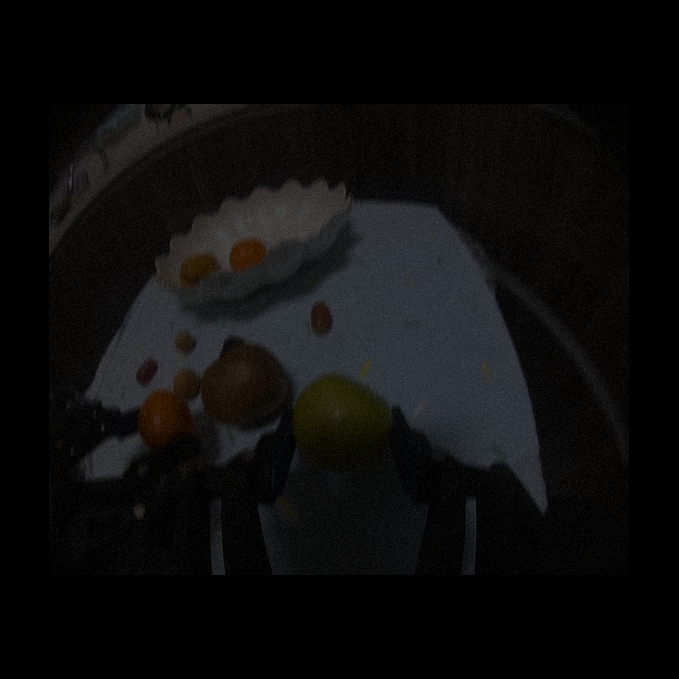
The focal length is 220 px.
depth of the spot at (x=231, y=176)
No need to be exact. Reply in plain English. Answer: The depth of the spot at (x=231, y=176) is 383 mm.
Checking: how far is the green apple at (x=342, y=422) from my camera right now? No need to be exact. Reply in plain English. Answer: The photo places the green apple at (x=342, y=422) at a depth of 85 mm.
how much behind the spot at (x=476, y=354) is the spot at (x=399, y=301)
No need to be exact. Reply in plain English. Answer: The additional distance from the camera to the spot at (x=399, y=301), beyond the spot at (x=476, y=354), is 43 mm.
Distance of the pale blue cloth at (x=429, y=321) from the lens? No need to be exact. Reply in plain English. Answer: The pale blue cloth at (x=429, y=321) lies at roughly 180 mm from the camera.
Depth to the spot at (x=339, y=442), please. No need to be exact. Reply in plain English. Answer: Measured from the camera, the spot at (x=339, y=442) is 84 mm away.
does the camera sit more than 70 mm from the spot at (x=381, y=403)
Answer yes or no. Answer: Yes.
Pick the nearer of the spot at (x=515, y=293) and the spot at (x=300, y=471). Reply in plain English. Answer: Weighing the spot at (x=515, y=293) against the spot at (x=300, y=471) for camera distance, the nearer is the spot at (x=300, y=471).
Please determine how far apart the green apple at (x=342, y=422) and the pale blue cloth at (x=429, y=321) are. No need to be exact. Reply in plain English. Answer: Taking depth into account, the green apple at (x=342, y=422) and the pale blue cloth at (x=429, y=321) are 133 mm apart.
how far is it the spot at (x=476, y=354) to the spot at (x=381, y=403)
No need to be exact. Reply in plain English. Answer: The direct distance between the spot at (x=476, y=354) and the spot at (x=381, y=403) works out to 110 mm.
